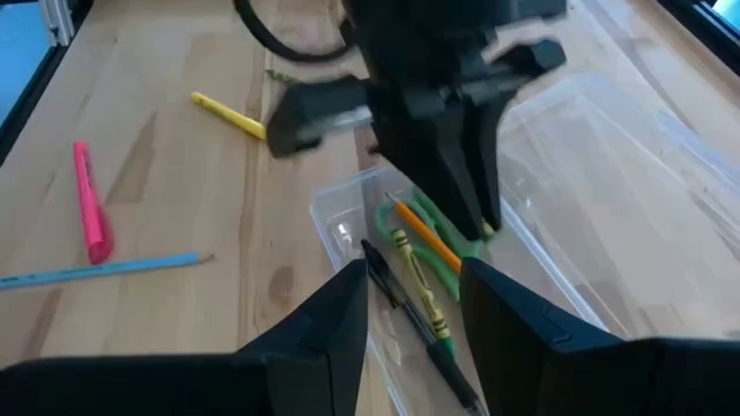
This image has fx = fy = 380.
Input: To slide the yellow highlighter @ (245, 123) away from the centre of the photo, which side of it should you push on, right or left?
Output: right
Input: If the right half of the photo were blacked out, could you still see the light blue pencil @ (178, 260)?
Output: yes
Input: Moving your eyes downward from the top of the picture, which do you hit first: the yellow highlighter @ (245, 123) or the light blue pencil @ (178, 260)?
Output: the yellow highlighter
Input: Which direction word would guide someone correctly about where the light blue pencil @ (178, 260) is relative to the orange pencil @ (405, 212), right or left?
Output: left
Input: Hit the pink highlighter @ (96, 225) sideways toward the nearest side edge of the frame. Which way is that, right or left?
Output: left
Input: Would you agree or disagree that, from the camera's view, the pink highlighter @ (96, 225) is not on the gripper's right?
Output: agree
